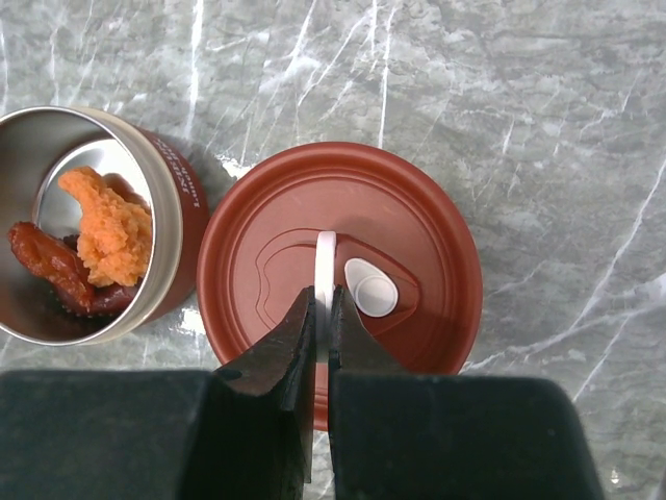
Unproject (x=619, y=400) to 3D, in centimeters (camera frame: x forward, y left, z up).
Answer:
(20.9, -14.4, -7.9)

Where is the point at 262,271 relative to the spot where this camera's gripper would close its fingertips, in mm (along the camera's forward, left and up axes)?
(20, 27, 9)

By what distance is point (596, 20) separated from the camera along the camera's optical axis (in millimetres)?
200

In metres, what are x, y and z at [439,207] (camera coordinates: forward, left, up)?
(0.156, -0.037, 0.015)

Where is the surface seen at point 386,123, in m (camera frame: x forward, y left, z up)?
(0.217, -0.024, 0.066)

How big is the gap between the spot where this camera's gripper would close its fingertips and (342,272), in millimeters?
21

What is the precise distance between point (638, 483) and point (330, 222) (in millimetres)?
211

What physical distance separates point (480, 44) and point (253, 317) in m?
0.175

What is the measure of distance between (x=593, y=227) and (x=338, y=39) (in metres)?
0.165

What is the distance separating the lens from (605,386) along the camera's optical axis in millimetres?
209

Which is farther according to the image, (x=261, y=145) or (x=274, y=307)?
(x=261, y=145)

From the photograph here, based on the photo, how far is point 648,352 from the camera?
20.5cm

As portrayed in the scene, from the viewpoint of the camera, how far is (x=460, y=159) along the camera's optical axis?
0.213 meters

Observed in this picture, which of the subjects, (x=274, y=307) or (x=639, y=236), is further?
(x=639, y=236)

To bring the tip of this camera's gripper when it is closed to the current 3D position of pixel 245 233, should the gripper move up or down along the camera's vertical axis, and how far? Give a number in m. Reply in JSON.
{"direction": "up", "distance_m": 0.024}

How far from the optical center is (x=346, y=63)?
218 mm

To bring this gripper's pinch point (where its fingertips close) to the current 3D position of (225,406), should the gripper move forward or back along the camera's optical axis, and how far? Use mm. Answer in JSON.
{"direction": "back", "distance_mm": 108}

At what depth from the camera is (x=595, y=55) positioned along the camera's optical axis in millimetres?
201

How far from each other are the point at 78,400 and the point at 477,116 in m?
0.215

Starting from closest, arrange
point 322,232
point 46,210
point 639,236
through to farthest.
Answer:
1. point 322,232
2. point 639,236
3. point 46,210

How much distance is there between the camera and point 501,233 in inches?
8.35

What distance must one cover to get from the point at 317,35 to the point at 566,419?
229 mm

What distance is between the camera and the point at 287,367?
7.9cm

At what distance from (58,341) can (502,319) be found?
219mm

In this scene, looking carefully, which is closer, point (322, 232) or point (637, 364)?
point (322, 232)

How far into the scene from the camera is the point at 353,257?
165 mm

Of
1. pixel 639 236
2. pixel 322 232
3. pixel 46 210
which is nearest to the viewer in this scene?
pixel 322 232
